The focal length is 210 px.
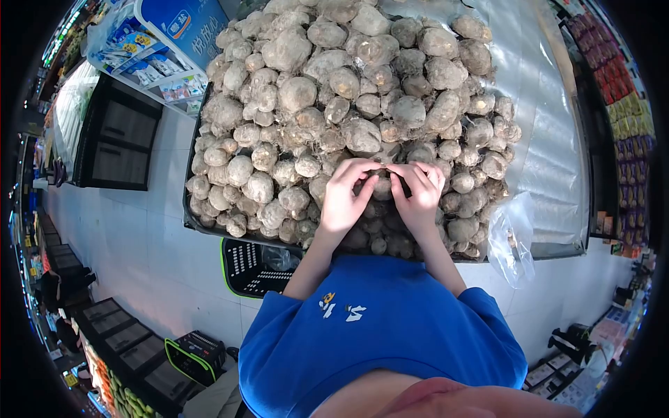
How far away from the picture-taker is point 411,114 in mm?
302

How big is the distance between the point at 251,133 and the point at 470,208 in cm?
44.8

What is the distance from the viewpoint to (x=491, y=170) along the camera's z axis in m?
0.34

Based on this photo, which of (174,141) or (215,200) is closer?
(215,200)

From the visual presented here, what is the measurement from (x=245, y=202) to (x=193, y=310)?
78.30 inches

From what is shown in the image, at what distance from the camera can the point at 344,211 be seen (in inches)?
11.76

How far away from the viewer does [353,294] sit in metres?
0.27

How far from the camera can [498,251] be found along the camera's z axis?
370mm

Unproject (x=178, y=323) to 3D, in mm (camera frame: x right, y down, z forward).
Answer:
(-1804, 1405, 1628)

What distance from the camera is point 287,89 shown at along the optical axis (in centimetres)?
30.8

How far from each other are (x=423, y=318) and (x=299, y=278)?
219 millimetres

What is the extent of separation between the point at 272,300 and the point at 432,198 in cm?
32.1

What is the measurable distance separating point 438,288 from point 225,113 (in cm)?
51.5

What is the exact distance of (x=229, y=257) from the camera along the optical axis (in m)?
1.11

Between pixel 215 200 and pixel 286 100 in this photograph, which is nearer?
pixel 286 100

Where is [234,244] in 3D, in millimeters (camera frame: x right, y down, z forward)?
(-609, 261, 1155)

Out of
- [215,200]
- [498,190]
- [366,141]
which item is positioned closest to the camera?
[366,141]

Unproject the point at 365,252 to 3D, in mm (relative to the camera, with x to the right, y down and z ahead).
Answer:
(63, 116, 462)

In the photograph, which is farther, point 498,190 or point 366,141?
point 498,190

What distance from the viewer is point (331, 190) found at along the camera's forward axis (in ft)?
0.99

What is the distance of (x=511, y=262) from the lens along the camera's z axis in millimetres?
362

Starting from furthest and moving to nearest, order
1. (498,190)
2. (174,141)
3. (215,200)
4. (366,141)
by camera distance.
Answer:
(174,141) → (215,200) → (498,190) → (366,141)

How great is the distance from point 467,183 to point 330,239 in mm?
267
